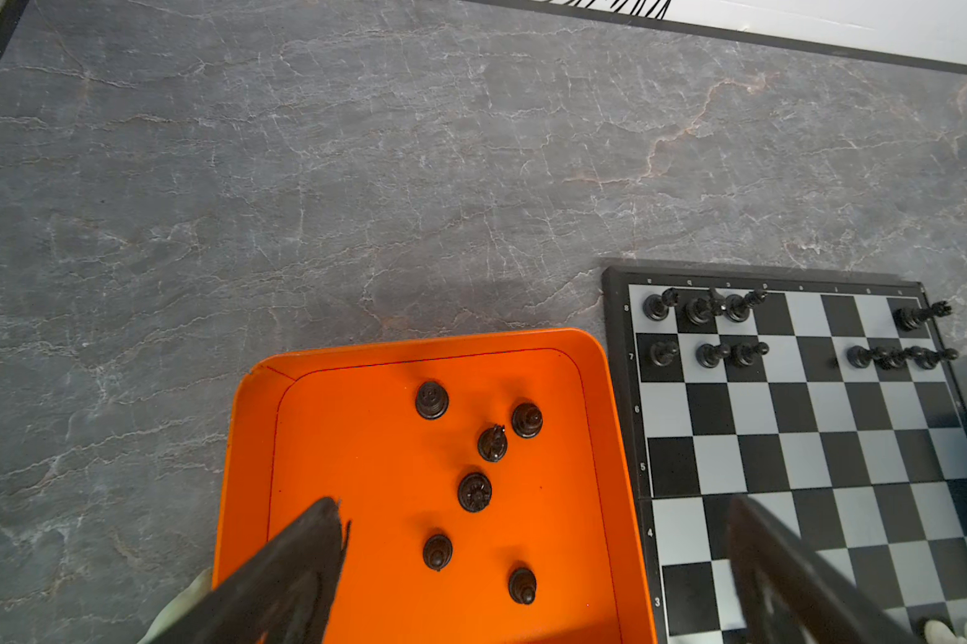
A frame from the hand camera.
### If this photo were cropped to just its right half, would most of the board at column 848, row 446 survive the crop?
Options: no | yes
yes

### Suppose the black pawn at column 659, row 304 gets bumped rightward in the photo. Does that move it toward the centre?
Options: no | yes
no

